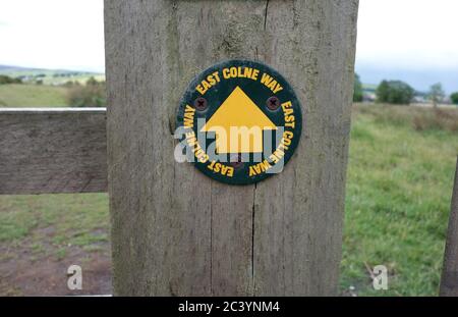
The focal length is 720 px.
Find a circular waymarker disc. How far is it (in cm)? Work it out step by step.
Pixel: (239, 121)
Endpoints: (183, 150), (295, 95)
Size in the image = √((295 − 183)² + (150 − 95)²) = 125 px
True size ≈ 7.6 cm
Distance = focal length × true size ÷ size in the image = 720 × 7.6 ÷ 125 = 43.8 cm
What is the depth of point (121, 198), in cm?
44.8
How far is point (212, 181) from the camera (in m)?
0.45
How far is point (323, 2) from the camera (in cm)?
43.5
